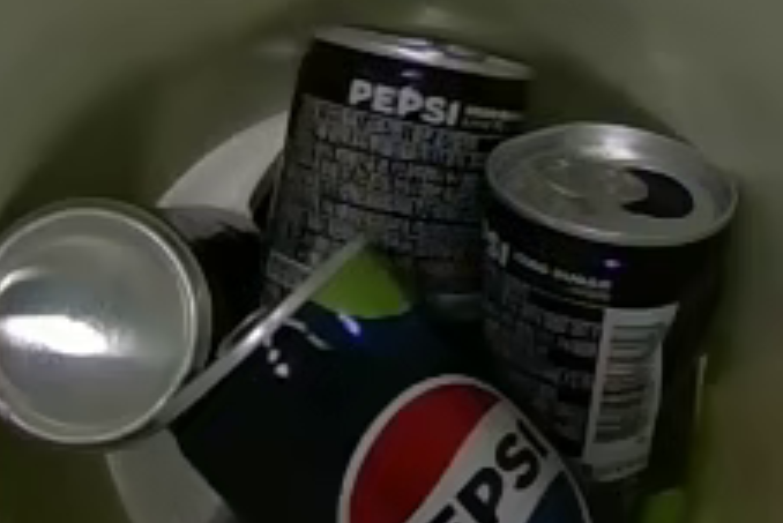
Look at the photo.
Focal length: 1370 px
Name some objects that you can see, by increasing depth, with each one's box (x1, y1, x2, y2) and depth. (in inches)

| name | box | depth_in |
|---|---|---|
| black pepsi can | [482, 121, 738, 495] | 10.5 |
| black pepsi can | [256, 28, 530, 319] | 11.3 |

